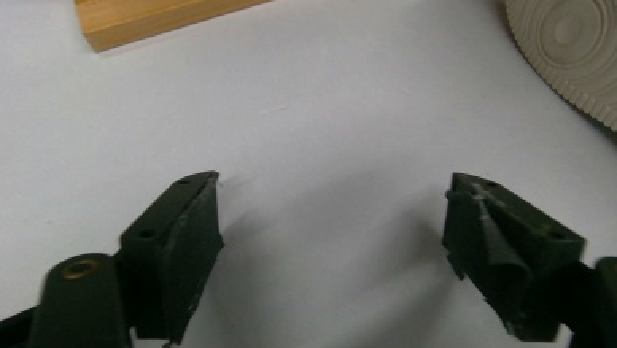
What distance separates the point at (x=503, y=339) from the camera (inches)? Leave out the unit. 3
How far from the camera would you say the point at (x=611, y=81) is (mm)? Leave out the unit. 115
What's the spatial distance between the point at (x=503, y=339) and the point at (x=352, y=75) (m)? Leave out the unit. 0.10
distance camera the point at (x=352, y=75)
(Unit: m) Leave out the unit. 0.14
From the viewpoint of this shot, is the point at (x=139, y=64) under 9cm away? no
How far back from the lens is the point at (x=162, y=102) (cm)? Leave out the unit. 13
